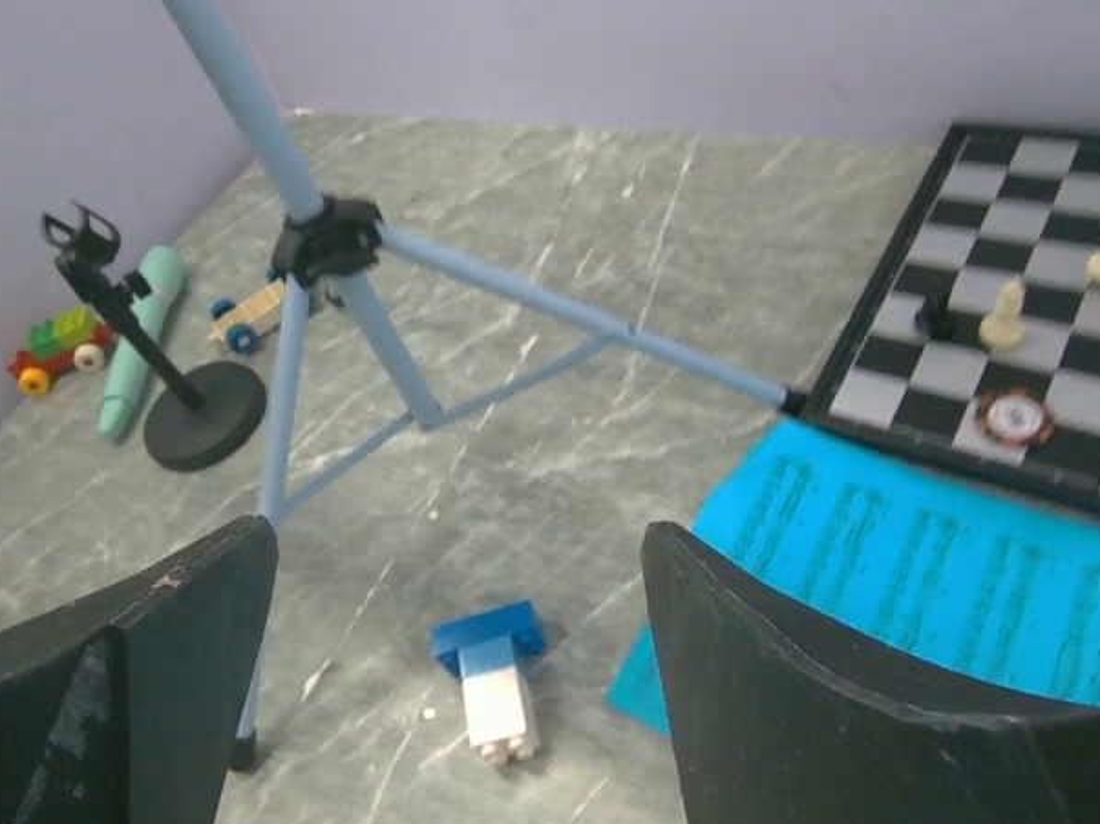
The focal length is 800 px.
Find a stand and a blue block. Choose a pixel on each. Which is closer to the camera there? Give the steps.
Stand: at (337, 232), depth: about 40.9 cm
Blue block: at (510, 622), depth: about 46.7 cm
Depths: 40.9 < 46.7
Closer: stand
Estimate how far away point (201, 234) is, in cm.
90.4
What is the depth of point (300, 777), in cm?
48.4
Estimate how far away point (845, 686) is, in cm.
7.2
